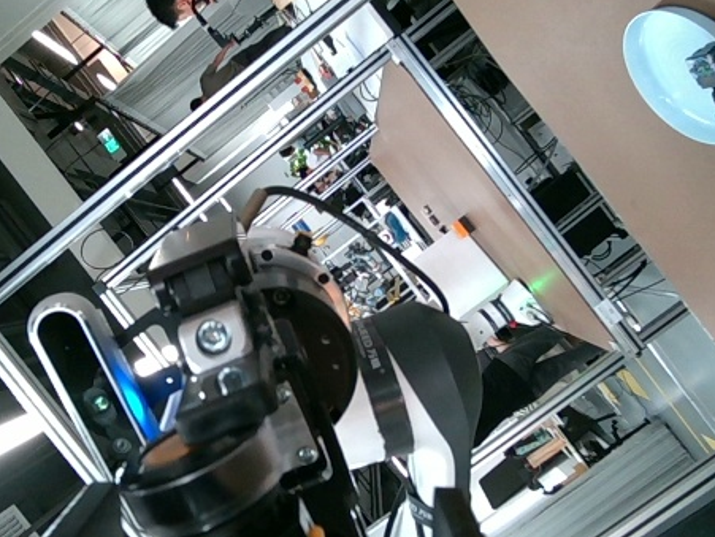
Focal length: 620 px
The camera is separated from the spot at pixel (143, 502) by 12.5 centimetres.
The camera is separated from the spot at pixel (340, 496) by 22.0 centimetres.
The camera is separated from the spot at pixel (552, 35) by 97.0 centimetres.
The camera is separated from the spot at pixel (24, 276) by 121.1 centimetres.
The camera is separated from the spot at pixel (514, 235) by 214.3 centimetres.
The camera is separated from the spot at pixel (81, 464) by 123.7 centimetres.
